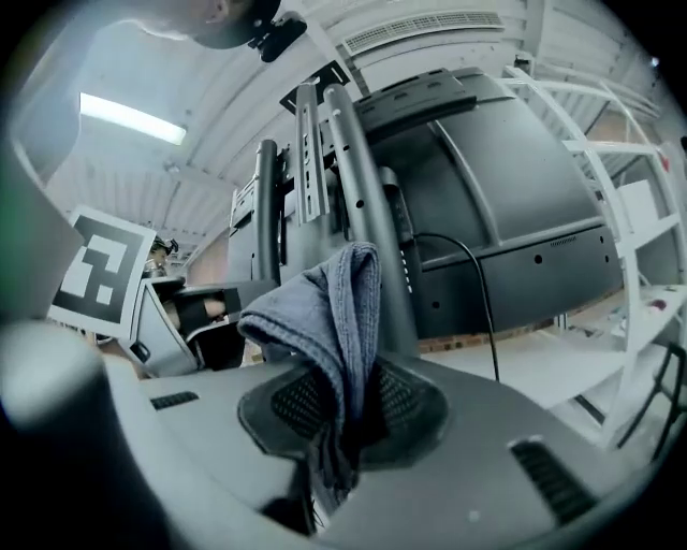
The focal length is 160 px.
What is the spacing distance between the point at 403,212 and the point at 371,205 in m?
0.122

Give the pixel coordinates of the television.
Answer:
(506, 184)

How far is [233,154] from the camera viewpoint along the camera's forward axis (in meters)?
1.510

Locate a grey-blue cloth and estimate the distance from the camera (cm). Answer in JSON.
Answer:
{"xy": [325, 312], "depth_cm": 9.5}

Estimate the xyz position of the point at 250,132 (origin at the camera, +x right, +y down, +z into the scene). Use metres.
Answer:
(-1.066, -1.536, 1.304)

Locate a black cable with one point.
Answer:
(483, 287)

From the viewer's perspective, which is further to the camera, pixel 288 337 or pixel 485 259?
pixel 485 259

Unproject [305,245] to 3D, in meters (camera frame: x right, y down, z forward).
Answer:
(-0.089, -0.055, 0.335)

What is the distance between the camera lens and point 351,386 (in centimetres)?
7.3

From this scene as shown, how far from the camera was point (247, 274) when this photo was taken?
20.31 inches

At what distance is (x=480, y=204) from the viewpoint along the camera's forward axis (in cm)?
20.5

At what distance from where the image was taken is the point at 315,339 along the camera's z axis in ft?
0.251

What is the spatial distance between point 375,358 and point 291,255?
0.318 metres

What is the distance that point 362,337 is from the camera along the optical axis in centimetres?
8.1

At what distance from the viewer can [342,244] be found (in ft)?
0.934

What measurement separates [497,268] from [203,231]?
181.90 inches

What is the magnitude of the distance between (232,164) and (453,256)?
8.645ft

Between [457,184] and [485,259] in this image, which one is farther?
[457,184]

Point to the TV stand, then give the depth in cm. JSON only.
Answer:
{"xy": [361, 162], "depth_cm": 17.7}

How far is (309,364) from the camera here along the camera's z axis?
7.4 cm

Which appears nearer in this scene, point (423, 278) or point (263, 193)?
point (423, 278)
